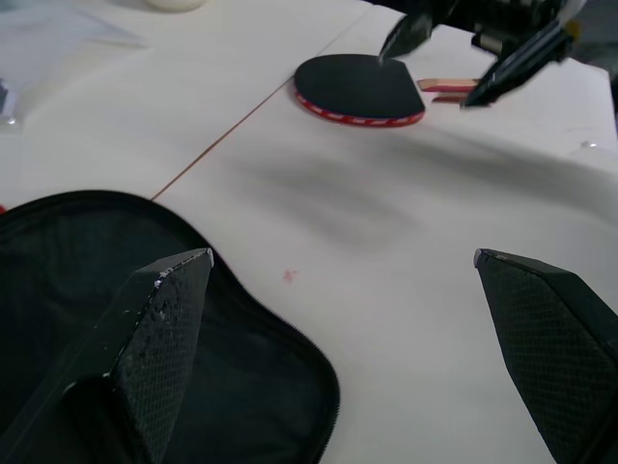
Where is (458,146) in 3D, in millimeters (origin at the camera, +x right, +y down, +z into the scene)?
(158, -92, 398)

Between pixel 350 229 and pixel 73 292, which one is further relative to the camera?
pixel 350 229

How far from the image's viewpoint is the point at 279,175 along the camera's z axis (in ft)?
1.103

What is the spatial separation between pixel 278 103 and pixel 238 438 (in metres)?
0.332

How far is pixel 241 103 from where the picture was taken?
0.410 m

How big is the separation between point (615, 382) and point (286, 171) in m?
0.303

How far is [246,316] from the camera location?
0.784 feet

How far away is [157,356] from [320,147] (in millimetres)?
324

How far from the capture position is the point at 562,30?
8.41 inches

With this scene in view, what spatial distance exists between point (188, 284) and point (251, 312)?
15.9 cm

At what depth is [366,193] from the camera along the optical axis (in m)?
0.330

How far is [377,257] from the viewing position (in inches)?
11.22

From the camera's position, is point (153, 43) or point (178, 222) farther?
point (153, 43)

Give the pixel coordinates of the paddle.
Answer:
(358, 89)

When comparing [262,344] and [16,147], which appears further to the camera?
[16,147]

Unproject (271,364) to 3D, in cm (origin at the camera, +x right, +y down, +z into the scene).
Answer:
(-2.1, 7.7, 22.5)

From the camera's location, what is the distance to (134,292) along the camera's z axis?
6.9cm

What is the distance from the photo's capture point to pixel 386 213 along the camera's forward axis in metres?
0.315
